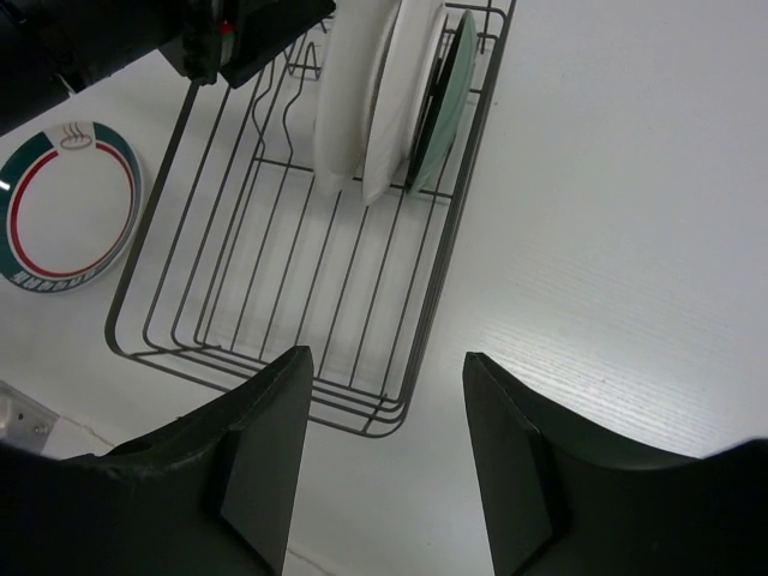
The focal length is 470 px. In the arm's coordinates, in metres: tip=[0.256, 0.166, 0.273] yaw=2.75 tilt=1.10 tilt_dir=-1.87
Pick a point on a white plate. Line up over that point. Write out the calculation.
White plate: at (358, 35)
Going straight down, the gripper lands at: (448, 391)
Offset right in the image ≈ -0.033 m
Offset up in the image ≈ 0.210 m
Image right, in the arm's axes = (cos(yaw), sin(yaw)) = (cos(2.75), sin(2.75)) = (-0.924, 0.382)
Image up, in the arm's axes = (-sin(yaw), cos(yaw)) = (-0.382, -0.924)
Move = offset right · image right + offset up · image up = -0.033 · (-0.924, 0.382) + 0.210 · (-0.382, -0.924) = (-0.050, -0.207) m
New position = tip + move = (0.256, 0.166) + (-0.050, -0.207) = (0.206, -0.041) m
Length of the move = √((-0.050)² + (-0.207)²) = 0.213 m
Already lined up (within 0.02 m)? 0.213 ≥ 0.02, so no
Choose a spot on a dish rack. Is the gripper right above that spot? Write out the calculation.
Dish rack: at (249, 267)
Going straight down, the gripper lands at: (448, 391)
Offset right in the image ≈ -0.193 m
Offset up in the image ≈ 0.125 m
Image right, in the arm's axes = (cos(yaw), sin(yaw)) = (cos(2.75), sin(2.75)) = (-0.924, 0.382)
Image up, in the arm's axes = (-sin(yaw), cos(yaw)) = (-0.382, -0.924)
Move = offset right · image right + offset up · image up = -0.193 · (-0.924, 0.382) + 0.125 · (-0.382, -0.924) = (0.131, -0.189) m
New position = tip + move = (0.256, 0.166) + (0.131, -0.189) = (0.387, -0.023) m
Length of the move = √(0.131² + (-0.189)²) = 0.230 m
Lined up (within 0.02 m)? 0.230 ≥ 0.02, so no
